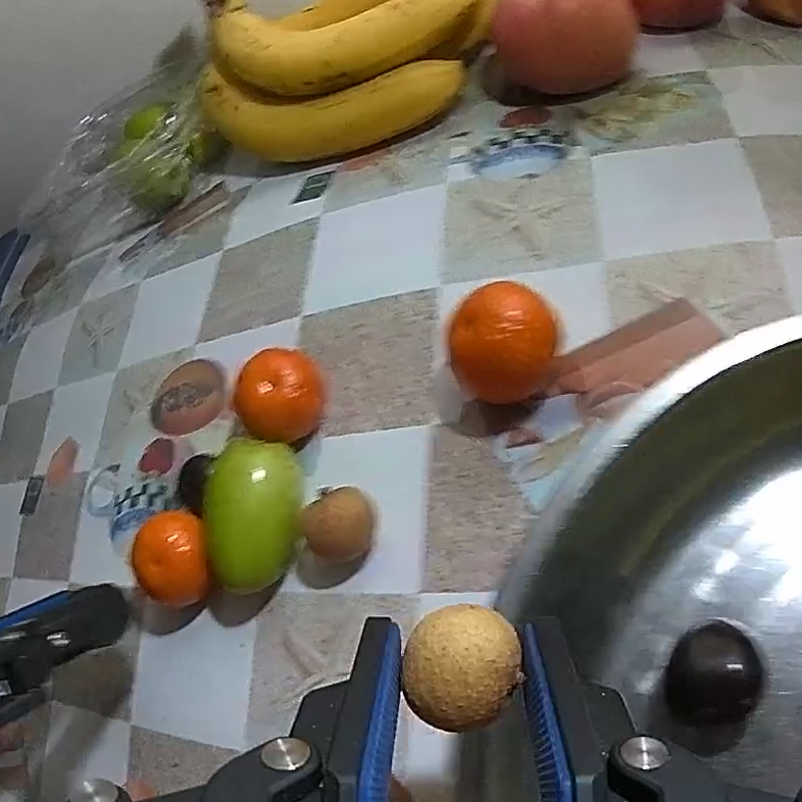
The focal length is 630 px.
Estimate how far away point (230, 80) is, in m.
0.304
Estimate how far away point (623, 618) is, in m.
0.173
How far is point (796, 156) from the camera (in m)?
0.209
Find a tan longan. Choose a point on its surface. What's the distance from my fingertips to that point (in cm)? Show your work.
Where the fingertips would meet: at (459, 649), depth: about 12.9 cm
Tan longan: at (460, 664), depth: about 11.1 cm
Forward = object depth - fingertip depth = 11.1 - 12.9 = -1.8 cm
Right of the fingertips: about 0.0 cm
Down from the fingertips: about -0.2 cm
Distance = sqrt(forward^2 + right^2 + down^2) = sqrt((-1.8)^2 + 0.0^2 + (-0.2)^2) = 1.8 cm
